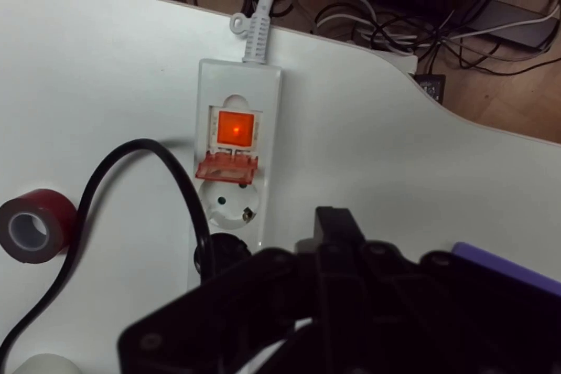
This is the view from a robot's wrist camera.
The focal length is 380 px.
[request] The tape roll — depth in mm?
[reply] 277 mm
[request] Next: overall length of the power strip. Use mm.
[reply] 106 mm
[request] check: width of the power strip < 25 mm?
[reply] no
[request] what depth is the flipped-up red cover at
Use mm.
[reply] 224 mm
